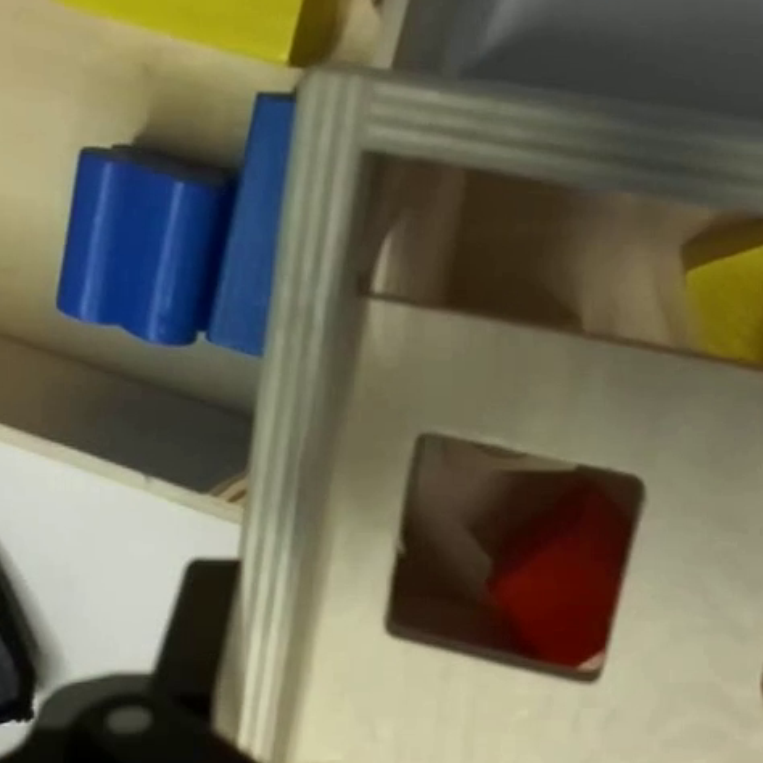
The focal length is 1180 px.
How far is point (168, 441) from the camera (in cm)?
29.9
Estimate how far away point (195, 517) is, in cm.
34.5
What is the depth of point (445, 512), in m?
0.288
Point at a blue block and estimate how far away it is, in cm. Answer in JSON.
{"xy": [147, 232], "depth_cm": 28.4}
